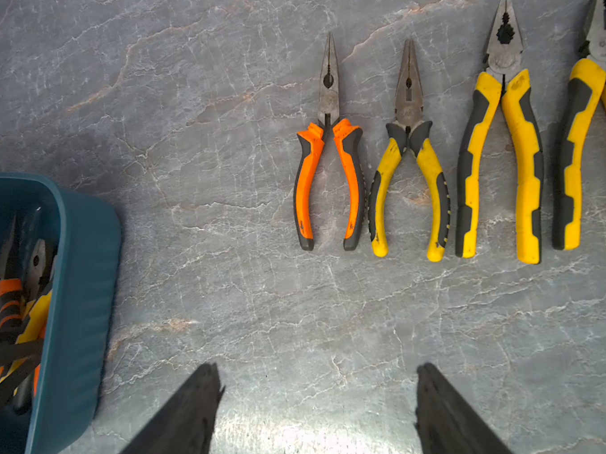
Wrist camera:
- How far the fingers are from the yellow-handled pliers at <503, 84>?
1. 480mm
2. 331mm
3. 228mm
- 3.
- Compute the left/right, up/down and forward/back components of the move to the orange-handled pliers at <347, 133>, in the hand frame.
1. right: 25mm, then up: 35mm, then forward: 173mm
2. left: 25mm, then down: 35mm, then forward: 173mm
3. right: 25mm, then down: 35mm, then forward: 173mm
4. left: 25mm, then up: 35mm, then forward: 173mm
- 1.
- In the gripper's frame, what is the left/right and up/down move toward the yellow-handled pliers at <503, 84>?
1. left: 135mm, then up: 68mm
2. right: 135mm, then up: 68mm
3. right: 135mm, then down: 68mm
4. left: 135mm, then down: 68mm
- 2.
